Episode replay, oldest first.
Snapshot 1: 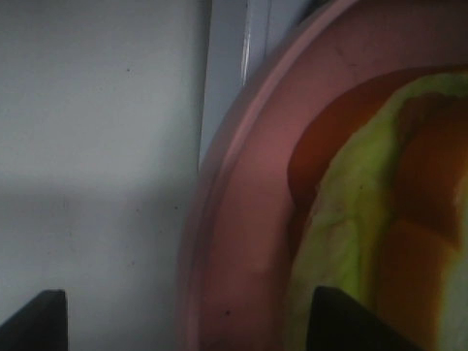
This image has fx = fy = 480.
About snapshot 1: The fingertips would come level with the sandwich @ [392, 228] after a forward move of 4.6 cm.
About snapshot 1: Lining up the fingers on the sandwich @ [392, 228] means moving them 6.9 cm right and 0.5 cm up.
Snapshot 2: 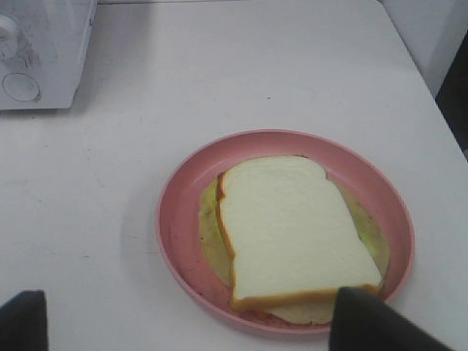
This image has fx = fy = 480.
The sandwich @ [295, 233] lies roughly 26.1 cm from the fingertips.
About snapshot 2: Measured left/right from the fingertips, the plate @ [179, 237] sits 0.2 cm left.
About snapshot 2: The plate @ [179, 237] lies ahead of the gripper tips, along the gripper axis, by 28.4 cm.
